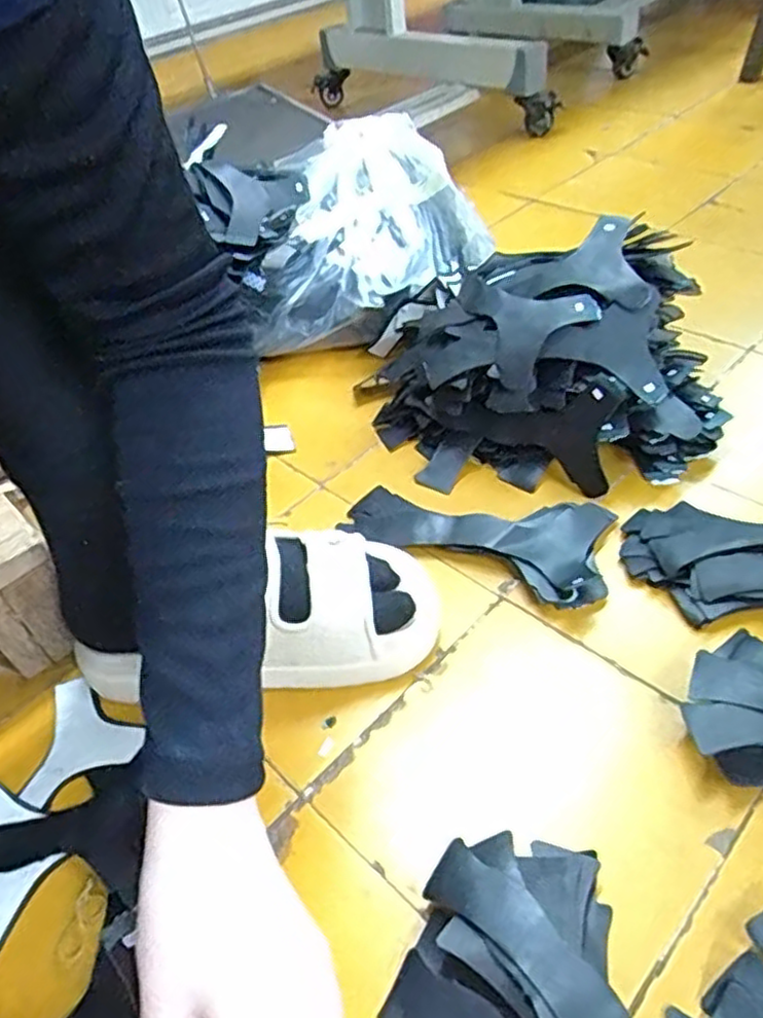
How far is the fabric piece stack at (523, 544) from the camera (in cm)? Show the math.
Edge pixels: (338, 526), (596, 546)
True size ≈ 20.4 cm
Size in the image = √((596 - 338)² + (546 - 526)²) = 259 px
Focal length ≈ 720 px
Distance = focal length · true size / size in the image = 720 · 20.4 / 259 = 56.7 cm
